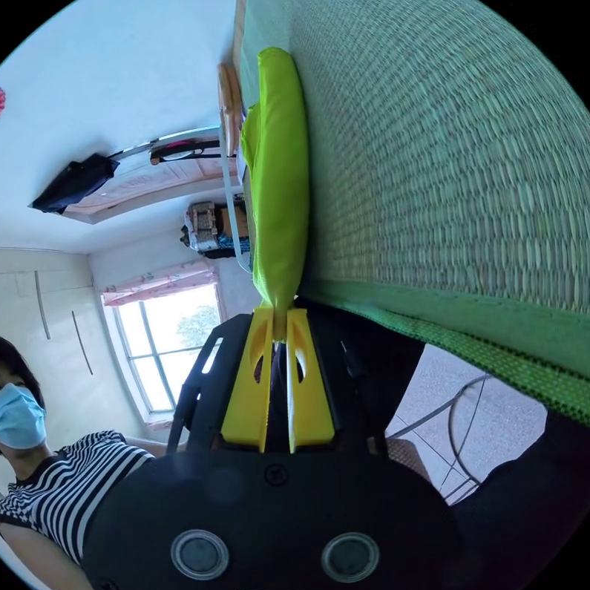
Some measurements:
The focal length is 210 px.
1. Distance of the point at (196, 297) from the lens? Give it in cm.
The point at (196, 297) sits about 437 cm away.
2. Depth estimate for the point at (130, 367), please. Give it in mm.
Depth: 4369 mm.
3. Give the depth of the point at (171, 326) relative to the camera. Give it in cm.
The point at (171, 326) sits about 443 cm away.
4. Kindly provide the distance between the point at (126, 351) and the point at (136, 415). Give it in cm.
That's roughly 197 cm.
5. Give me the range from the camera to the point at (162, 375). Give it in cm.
About 459 cm from the camera.
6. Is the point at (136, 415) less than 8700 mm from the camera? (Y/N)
Y
